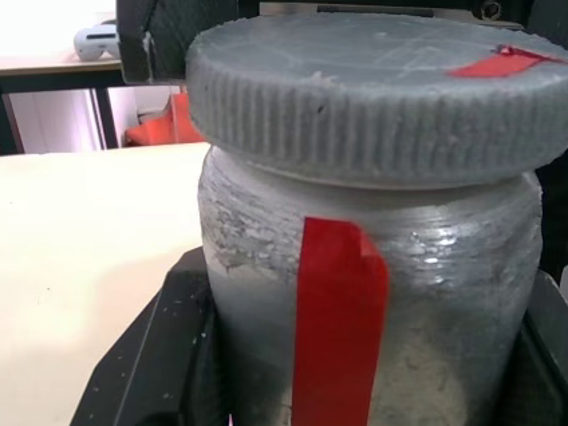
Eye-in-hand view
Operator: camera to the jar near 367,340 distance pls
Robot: That's 6.1 centimeters.
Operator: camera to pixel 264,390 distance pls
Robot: That's 7.0 centimeters.
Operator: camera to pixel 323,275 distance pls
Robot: That's 5.9 centimeters.
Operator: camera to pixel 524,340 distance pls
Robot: That's 6.7 centimeters.
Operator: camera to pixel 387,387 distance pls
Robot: That's 6.3 centimeters.
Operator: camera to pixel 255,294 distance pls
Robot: That's 6.4 centimeters.
